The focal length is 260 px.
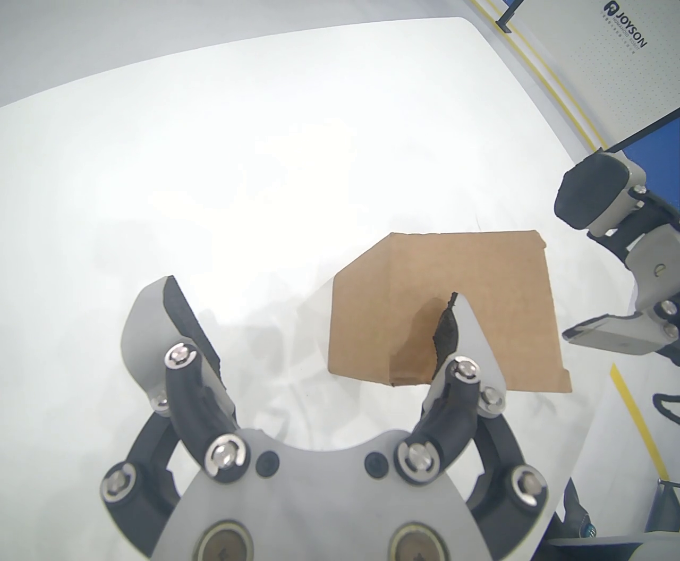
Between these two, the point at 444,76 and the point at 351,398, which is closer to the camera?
the point at 351,398

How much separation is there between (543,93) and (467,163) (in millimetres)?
2538

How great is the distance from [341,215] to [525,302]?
155 mm

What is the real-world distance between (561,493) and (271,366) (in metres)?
0.362

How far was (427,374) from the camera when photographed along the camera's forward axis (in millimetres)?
122

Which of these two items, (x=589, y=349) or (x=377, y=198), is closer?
(x=377, y=198)

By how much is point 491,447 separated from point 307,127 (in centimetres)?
26.9

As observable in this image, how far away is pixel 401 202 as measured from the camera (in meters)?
0.260

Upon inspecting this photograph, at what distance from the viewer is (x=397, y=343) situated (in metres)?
0.125

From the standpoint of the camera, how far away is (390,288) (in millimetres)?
133

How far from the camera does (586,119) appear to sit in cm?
187.3

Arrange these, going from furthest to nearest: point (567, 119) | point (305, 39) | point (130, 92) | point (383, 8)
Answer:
point (567, 119) > point (383, 8) > point (305, 39) > point (130, 92)

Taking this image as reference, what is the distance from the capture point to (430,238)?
5.51 inches

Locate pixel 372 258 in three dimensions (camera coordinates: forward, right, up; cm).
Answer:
(15.8, 2.9, 1.6)

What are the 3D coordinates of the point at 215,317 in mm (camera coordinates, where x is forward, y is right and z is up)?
(177, -77, -23)

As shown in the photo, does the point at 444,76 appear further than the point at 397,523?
Yes

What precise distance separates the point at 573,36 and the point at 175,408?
3.142 meters

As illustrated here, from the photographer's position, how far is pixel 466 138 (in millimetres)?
327

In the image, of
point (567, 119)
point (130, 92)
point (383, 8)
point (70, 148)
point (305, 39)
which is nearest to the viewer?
point (70, 148)

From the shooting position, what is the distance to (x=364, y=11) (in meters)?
1.319

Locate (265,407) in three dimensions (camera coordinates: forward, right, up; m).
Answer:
(0.176, -0.041, -0.086)

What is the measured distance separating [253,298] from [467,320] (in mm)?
142

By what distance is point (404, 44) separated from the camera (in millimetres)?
327
